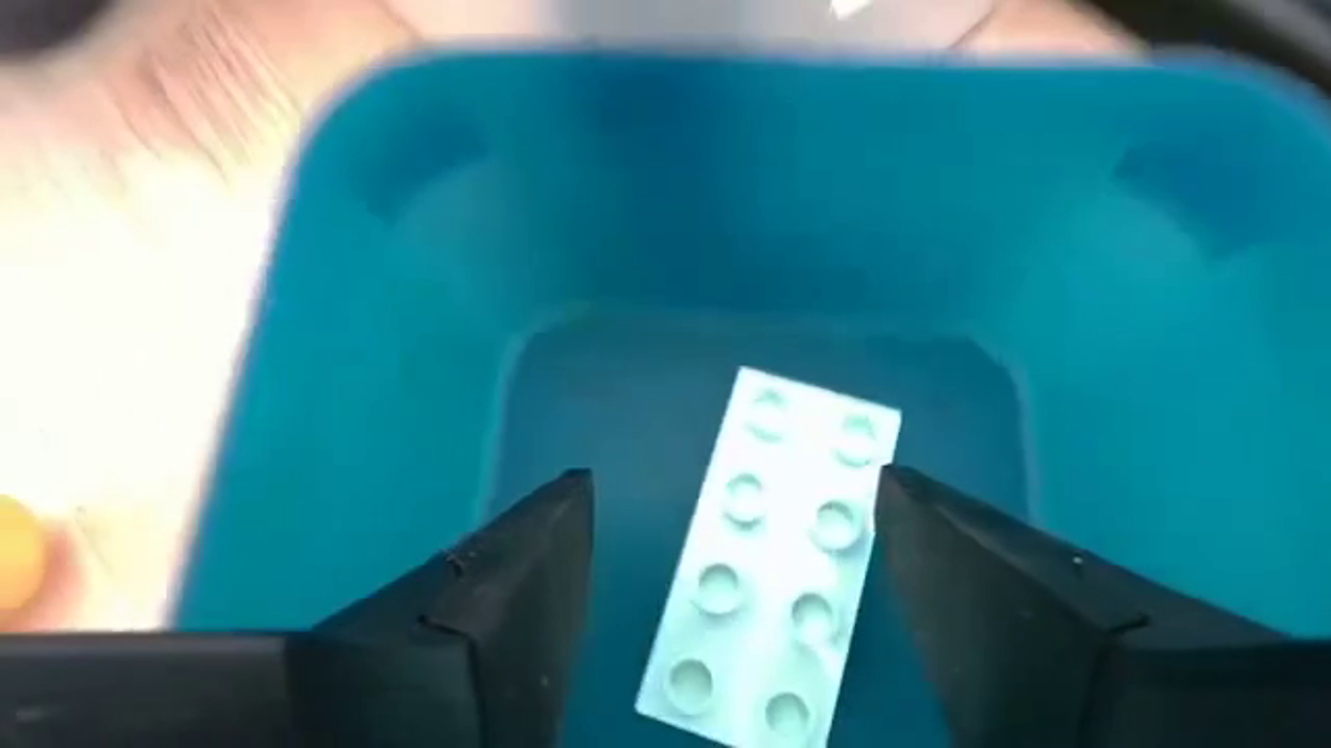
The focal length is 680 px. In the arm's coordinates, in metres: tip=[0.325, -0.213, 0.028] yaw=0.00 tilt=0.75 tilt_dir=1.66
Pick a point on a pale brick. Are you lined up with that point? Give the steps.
Pale brick: at (774, 559)
Spot straight below the gripper: (732, 510)
Error right in the image ~ 0.007 m
Error up in the image ~ -0.009 m
Image right, in the arm's axes = (cos(yaw), sin(yaw)) = (cos(0.00), sin(0.00)) = (1.000, 0.000)
Image up, in the arm's axes = (-sin(yaw), cos(yaw)) = (0.000, 1.000)
Move = error right * image right + error up * image up = 0.007 * (1.000, 0.000) + (-0.009) * (0.000, 1.000) = (0.007, -0.009) m
New position = tip + move = (0.325, -0.213) + (0.007, -0.009) = (0.332, -0.222) m
Distance to move = sqrt(0.007**2 + (-0.009)**2) = 0.011 m
Lined up (within 0.02 m)? 0.011 < 0.02, so yes
